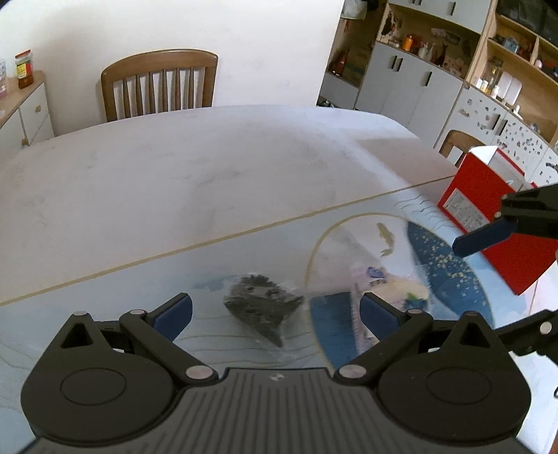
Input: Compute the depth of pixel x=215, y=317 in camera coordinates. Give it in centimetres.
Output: 18.4 cm
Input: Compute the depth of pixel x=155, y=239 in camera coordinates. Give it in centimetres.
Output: 21.9 cm
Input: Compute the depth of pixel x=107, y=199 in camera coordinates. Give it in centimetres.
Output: 23.9 cm
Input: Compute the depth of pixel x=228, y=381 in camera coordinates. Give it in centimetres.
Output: 5.3 cm
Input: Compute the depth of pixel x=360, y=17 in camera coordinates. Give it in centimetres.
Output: 202.7 cm
